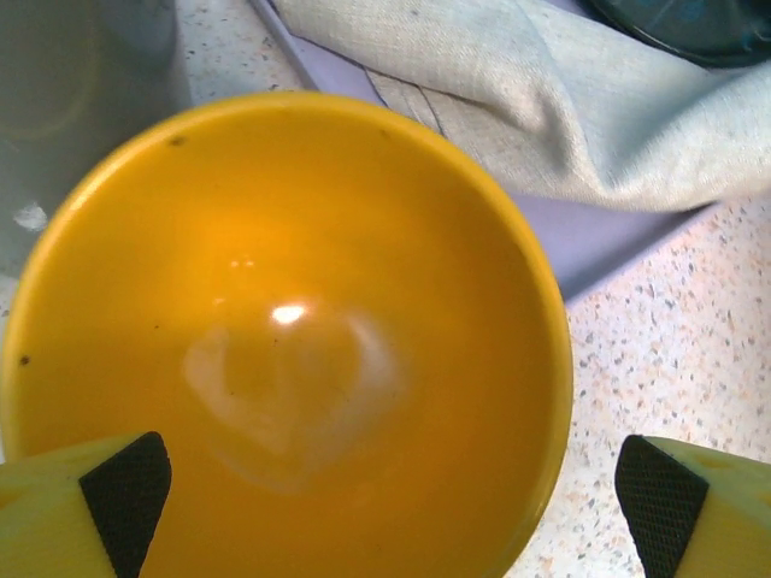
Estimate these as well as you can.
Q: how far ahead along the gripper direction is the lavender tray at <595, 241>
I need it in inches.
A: 4.6in
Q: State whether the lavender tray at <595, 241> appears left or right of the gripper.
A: right
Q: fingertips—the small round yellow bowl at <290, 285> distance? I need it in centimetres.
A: 7.2cm
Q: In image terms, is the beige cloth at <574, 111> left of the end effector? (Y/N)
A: N
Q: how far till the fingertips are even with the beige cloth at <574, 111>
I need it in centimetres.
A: 11.2cm
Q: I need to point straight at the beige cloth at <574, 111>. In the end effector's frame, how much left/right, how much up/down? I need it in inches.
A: right 2.5in / up 2.1in
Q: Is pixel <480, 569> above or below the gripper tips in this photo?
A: below
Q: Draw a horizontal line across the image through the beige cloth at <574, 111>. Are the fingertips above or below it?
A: below
